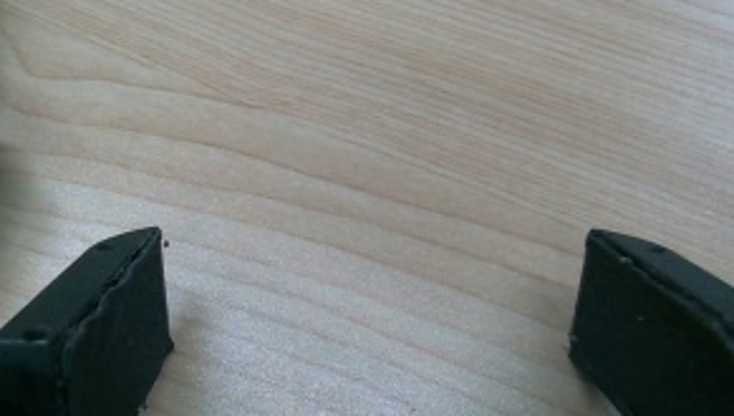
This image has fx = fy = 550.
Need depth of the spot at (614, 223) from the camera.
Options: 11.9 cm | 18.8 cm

11.9 cm

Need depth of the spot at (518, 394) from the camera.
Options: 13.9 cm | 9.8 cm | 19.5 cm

9.8 cm

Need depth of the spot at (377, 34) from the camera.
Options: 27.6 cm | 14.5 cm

14.5 cm

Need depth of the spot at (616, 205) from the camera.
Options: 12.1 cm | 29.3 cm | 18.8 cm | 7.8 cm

12.1 cm

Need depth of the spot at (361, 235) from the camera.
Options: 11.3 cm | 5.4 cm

11.3 cm

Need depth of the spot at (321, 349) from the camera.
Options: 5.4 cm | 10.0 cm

10.0 cm

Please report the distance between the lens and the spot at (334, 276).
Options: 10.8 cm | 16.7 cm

10.8 cm

